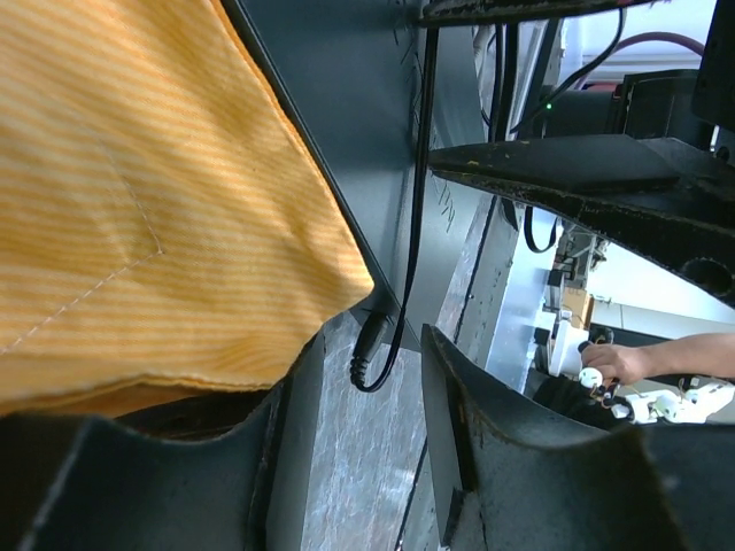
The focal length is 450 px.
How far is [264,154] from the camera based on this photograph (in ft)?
0.296

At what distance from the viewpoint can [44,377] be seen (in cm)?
7.2

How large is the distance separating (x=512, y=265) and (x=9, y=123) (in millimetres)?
449

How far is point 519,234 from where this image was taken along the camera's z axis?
47.0 centimetres

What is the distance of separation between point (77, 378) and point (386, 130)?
91 millimetres

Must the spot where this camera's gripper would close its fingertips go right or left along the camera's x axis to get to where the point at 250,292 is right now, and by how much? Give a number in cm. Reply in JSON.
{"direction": "left", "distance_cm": 2.7}

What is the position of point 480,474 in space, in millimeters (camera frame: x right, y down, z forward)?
(15, 28, 64)

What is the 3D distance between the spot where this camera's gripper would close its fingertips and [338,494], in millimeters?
93

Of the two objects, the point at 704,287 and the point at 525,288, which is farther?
the point at 525,288

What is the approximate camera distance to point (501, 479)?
2.15 inches

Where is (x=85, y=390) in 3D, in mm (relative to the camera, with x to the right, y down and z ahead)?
(-50, 20, 77)

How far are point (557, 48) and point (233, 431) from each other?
1.729ft

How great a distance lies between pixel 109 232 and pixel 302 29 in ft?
0.168

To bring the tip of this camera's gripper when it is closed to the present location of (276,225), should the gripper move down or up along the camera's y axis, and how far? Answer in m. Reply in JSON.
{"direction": "up", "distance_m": 0.030}

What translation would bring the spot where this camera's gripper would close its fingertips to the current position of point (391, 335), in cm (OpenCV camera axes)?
(0.8, 0.4, 2.9)

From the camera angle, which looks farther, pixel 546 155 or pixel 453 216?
pixel 453 216

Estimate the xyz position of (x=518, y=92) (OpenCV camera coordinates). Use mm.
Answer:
(119, -153, 370)

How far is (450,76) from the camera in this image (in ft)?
0.511

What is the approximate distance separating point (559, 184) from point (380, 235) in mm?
51

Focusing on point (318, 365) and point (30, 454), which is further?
point (318, 365)

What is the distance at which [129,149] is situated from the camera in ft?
0.243

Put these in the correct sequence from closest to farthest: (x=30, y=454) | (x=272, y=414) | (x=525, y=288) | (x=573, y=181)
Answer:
(x=30, y=454)
(x=272, y=414)
(x=573, y=181)
(x=525, y=288)

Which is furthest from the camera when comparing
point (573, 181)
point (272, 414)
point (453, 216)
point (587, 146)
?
point (453, 216)

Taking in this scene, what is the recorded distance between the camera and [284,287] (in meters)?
0.113

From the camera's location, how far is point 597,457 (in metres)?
0.038

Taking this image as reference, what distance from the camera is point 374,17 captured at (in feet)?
0.350

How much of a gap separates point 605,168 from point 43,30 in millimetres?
129
